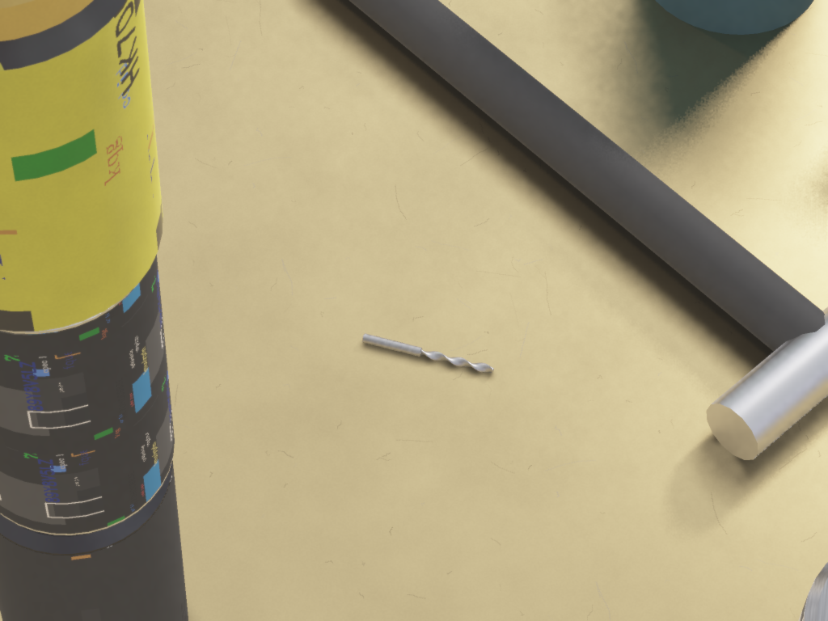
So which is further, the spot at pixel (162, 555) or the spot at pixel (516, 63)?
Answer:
The spot at pixel (516, 63)
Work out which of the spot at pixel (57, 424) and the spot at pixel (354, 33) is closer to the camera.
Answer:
The spot at pixel (57, 424)
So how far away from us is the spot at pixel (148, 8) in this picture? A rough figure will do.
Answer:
103 cm
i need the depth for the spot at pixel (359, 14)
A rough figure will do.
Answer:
104 cm
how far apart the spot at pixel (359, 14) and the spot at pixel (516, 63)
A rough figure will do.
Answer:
8 cm
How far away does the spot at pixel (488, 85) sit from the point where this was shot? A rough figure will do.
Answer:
99 cm
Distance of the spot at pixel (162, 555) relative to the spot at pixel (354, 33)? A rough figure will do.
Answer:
33 cm
